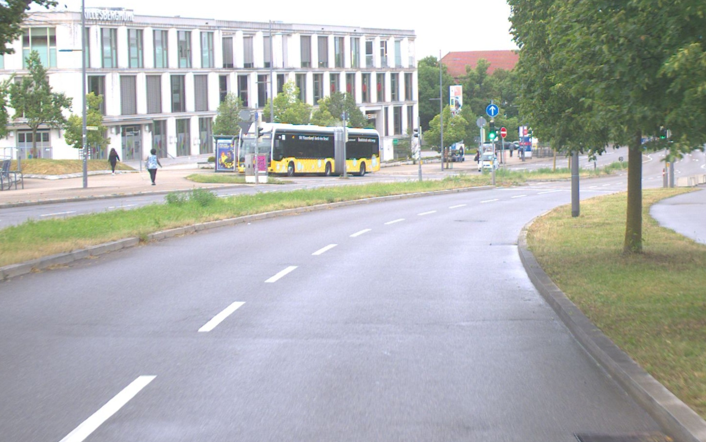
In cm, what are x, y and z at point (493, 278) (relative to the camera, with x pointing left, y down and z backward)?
(-184, 74, -2177)

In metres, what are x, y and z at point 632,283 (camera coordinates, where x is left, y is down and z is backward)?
(-3.17, 0.71, -18.92)

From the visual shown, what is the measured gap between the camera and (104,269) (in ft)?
75.1

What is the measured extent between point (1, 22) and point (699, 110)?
43.7ft

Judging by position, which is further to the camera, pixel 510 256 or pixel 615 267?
pixel 510 256

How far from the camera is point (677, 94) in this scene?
12.6 m

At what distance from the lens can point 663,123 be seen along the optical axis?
12387 mm

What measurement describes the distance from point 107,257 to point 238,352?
11793 millimetres

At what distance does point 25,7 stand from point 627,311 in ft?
40.3

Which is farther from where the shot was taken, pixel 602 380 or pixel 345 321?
pixel 345 321

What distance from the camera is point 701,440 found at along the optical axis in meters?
8.65

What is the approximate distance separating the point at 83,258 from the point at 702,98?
13840 mm

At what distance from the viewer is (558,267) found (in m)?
22.0

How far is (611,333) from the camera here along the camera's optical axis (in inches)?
548

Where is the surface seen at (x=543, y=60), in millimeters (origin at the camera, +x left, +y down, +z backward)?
(-2392, -1998, -20909)

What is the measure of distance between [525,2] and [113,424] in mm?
15121

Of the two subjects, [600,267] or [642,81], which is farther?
[600,267]

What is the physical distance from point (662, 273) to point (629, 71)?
320 inches

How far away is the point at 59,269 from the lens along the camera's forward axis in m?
22.4

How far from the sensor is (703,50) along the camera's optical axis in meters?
11.7

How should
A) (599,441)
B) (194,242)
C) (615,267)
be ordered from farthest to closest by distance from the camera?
1. (194,242)
2. (615,267)
3. (599,441)

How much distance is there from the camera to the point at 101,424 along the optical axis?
32.1 ft

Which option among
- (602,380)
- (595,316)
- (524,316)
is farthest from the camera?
(524,316)
